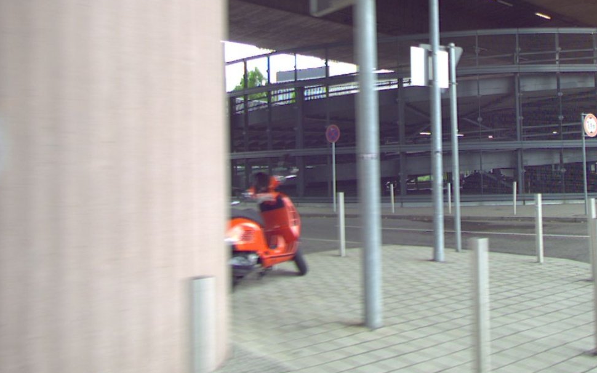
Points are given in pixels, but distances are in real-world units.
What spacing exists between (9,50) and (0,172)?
0.62 meters

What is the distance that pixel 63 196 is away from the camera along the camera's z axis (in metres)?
3.33

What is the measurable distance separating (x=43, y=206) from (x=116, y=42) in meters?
0.94

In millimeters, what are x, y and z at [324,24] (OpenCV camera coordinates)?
(1380, -8227, 31797)

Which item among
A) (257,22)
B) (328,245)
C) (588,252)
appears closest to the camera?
(588,252)

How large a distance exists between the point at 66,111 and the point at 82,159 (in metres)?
0.26

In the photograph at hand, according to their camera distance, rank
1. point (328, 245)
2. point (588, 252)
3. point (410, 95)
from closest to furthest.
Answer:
point (588, 252) < point (328, 245) < point (410, 95)

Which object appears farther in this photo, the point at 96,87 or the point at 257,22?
the point at 257,22

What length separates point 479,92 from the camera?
21.1 metres

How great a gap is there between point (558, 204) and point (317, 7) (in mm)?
15741

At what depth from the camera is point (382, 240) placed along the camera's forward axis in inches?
475

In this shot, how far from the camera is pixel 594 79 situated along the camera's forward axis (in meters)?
21.2

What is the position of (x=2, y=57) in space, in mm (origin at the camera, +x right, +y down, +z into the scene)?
(-1564, -662, 3294)

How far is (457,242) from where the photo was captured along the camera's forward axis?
11100mm

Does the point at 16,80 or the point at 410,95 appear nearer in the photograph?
the point at 16,80

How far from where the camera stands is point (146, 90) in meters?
3.52

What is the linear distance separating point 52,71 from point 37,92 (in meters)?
0.13

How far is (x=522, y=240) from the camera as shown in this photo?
37.0 feet

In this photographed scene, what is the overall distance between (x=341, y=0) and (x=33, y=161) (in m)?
3.19

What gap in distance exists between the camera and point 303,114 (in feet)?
78.6

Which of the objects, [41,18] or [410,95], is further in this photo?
[410,95]

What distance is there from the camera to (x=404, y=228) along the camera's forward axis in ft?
47.0

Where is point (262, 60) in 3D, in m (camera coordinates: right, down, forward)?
(-1.46, -4.98, 24.82)
